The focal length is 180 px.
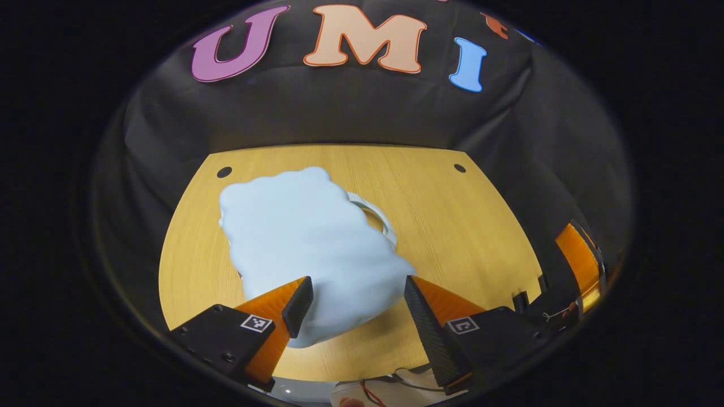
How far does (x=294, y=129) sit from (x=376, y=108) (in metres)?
0.26

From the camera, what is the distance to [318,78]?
34.9 cm

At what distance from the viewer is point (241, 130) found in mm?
432

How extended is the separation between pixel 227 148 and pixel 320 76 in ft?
1.40

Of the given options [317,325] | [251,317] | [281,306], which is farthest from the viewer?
[317,325]

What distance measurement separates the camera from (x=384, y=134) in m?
0.57

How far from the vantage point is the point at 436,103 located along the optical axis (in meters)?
0.46

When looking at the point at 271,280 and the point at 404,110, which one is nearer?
the point at 271,280

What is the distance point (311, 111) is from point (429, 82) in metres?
0.37

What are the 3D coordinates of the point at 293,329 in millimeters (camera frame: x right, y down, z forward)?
(-45, 91, 88)

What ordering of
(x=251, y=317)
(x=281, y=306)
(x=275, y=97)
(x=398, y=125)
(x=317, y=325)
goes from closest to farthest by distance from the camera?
1. (x=251, y=317)
2. (x=281, y=306)
3. (x=317, y=325)
4. (x=275, y=97)
5. (x=398, y=125)

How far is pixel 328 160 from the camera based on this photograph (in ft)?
1.76

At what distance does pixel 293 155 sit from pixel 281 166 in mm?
64

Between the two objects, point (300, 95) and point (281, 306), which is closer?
point (281, 306)

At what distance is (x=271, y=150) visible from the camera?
0.54 meters

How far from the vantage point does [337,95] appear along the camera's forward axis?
410mm

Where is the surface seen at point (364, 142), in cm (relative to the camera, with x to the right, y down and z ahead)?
(1.1, -25.8, 59.1)

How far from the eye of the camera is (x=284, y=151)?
1.771 feet

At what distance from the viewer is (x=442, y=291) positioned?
113 mm

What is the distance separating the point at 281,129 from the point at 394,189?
40.3cm

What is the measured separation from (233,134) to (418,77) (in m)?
0.61

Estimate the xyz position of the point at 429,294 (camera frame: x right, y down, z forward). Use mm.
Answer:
(50, 72, 111)

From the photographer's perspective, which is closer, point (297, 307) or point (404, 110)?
point (297, 307)
